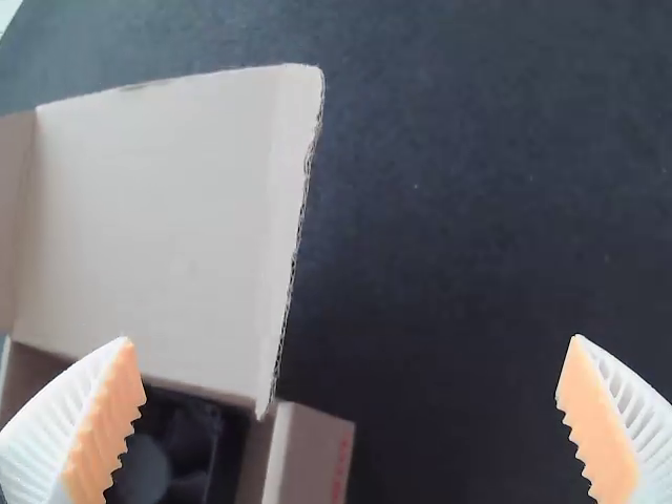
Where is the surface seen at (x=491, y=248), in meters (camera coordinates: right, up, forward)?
(0.078, 0.009, 0.299)

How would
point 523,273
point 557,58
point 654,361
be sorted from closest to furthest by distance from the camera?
point 654,361 < point 523,273 < point 557,58

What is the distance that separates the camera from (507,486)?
0.824 feet

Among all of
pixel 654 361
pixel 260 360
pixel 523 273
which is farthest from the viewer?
pixel 523 273

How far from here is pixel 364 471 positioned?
10.84 inches

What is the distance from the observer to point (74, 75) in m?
0.48

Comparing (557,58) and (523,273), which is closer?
(523,273)

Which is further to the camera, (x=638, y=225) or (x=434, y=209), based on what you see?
(x=434, y=209)

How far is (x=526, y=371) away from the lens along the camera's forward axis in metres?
0.27

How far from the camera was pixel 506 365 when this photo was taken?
274 millimetres

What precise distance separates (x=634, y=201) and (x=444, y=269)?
4.60 inches

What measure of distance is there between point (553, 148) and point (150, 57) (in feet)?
1.12

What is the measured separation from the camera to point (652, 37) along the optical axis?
316 mm

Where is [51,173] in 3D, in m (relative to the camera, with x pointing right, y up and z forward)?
(-0.151, 0.047, 0.261)

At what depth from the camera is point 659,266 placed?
26.5 cm

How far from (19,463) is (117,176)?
0.589 feet

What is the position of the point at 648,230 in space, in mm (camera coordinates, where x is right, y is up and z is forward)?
(166, 19, 274)

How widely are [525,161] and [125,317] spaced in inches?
8.95

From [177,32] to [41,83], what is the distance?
181 millimetres

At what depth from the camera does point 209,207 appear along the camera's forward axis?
0.23m

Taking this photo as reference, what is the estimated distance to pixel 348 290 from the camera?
1.032 ft

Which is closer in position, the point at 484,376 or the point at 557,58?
the point at 484,376
